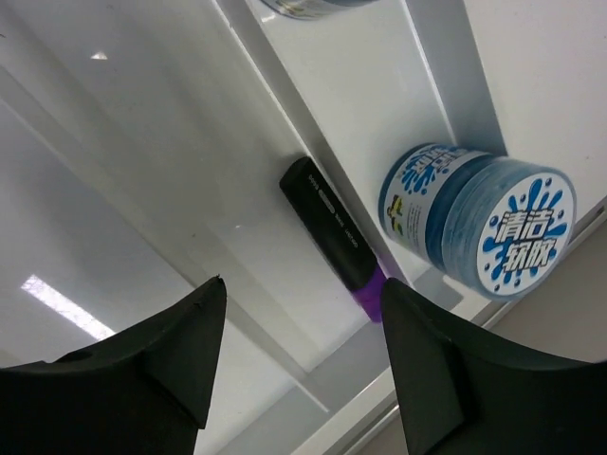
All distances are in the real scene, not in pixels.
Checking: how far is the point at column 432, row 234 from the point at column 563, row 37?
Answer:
16.4 cm
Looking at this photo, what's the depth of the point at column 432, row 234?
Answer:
17.3 cm
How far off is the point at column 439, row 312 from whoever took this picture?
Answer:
10.5 cm
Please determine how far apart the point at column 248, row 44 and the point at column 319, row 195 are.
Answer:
7.3 cm
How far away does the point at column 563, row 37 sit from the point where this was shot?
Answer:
22.6 cm
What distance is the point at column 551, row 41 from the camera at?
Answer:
22.3 cm
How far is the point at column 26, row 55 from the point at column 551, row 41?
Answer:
26.8 cm
